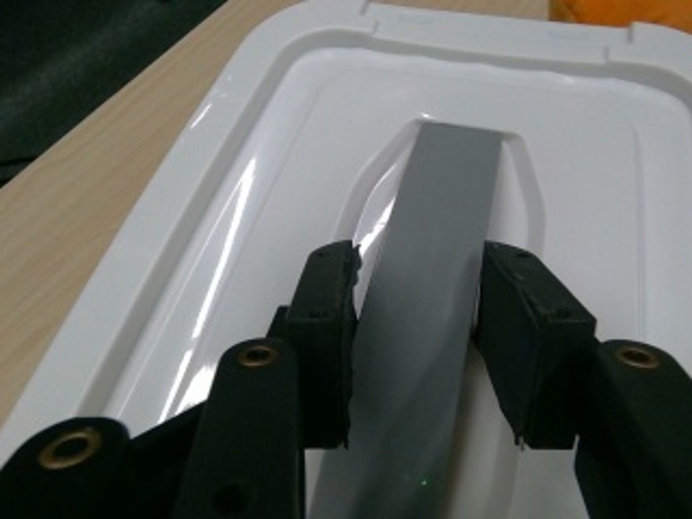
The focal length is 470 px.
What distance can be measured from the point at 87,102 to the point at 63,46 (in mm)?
303

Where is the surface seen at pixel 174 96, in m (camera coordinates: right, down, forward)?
(-0.130, -0.124, 0.365)

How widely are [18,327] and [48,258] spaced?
0.045 m

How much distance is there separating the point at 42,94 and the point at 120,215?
1.397 meters

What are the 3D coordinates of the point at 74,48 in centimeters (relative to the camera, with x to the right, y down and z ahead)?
(-83.8, -65.4, 150.8)

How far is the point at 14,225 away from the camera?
0.320 meters

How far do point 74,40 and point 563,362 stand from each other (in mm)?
1846

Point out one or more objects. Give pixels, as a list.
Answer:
- flat grey handle (437,204)
- shut lid (623,171)

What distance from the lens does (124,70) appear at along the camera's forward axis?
142.7cm

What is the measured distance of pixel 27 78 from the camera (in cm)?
146.1

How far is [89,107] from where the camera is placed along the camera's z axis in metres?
1.362

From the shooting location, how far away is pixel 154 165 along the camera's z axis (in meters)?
0.331

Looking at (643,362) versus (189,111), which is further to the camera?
(189,111)

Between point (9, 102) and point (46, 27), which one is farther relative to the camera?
point (46, 27)

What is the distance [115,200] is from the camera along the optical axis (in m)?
0.320

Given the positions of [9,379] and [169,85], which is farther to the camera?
[169,85]

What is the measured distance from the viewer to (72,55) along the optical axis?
1492mm

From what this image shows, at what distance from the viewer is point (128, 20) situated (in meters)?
1.550
